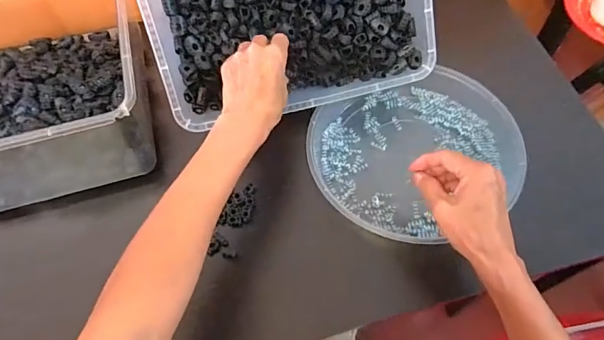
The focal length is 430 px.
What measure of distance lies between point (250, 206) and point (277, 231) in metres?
0.074

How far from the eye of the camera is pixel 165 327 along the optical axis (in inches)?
12.21

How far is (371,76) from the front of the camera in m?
0.481

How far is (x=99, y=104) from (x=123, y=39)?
0.108 metres

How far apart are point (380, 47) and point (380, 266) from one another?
0.263 m

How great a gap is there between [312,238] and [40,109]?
0.348 meters

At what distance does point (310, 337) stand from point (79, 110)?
0.380m

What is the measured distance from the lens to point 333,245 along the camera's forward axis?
540 millimetres

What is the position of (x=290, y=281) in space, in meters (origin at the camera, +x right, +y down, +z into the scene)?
(-0.013, 0.139, 0.538)

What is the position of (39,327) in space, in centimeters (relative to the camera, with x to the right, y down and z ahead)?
(-28.7, 17.2, 47.7)

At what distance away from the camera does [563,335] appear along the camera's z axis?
0.338m

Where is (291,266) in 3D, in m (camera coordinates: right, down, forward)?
(-0.013, 0.122, 0.540)

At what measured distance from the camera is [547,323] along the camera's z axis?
13.25 inches

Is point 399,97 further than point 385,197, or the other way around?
point 399,97

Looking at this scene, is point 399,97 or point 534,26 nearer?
point 399,97

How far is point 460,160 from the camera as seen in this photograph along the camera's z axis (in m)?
0.381

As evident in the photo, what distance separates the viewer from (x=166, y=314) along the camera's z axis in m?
0.312

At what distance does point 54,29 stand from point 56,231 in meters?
0.307

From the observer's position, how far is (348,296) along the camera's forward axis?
53.3 centimetres

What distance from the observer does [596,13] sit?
23.13 inches
